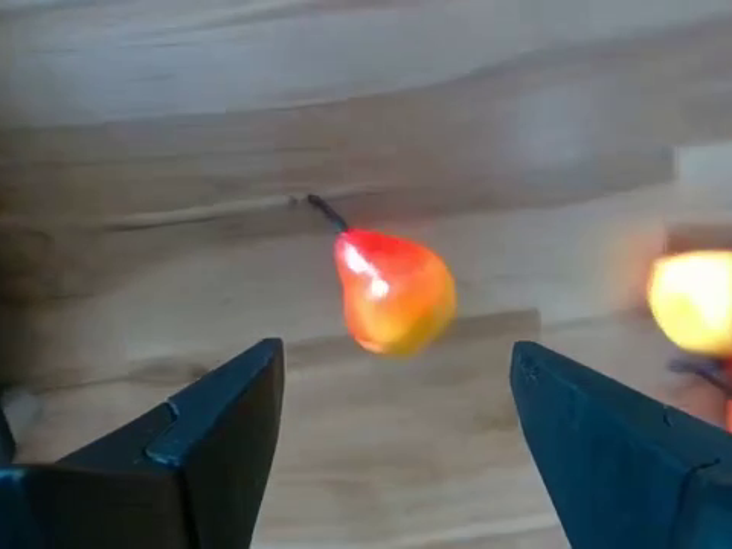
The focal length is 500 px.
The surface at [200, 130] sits 132 millimetres from the camera.
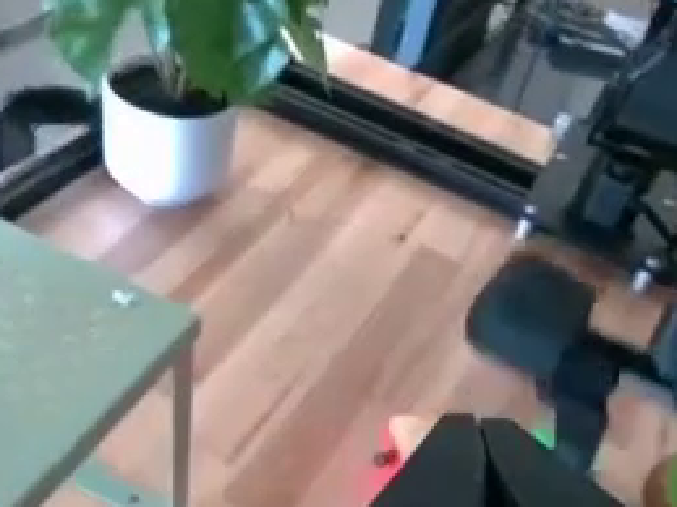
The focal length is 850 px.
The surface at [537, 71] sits 2712 millimetres from the camera.
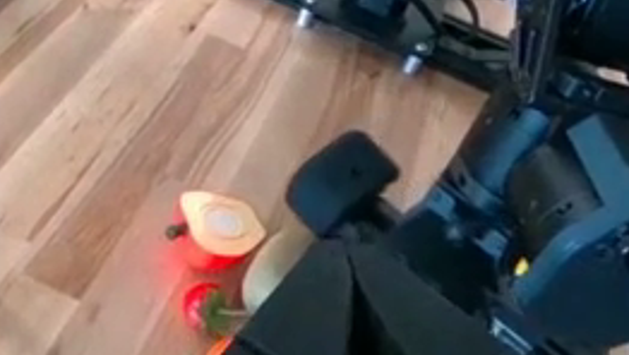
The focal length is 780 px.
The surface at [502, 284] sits 367 millimetres from the camera.
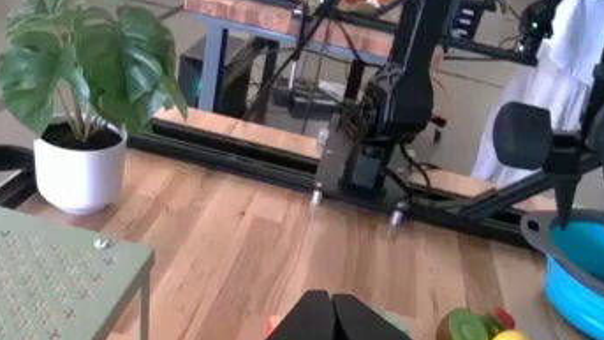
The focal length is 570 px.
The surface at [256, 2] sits 1839 millimetres from the camera.
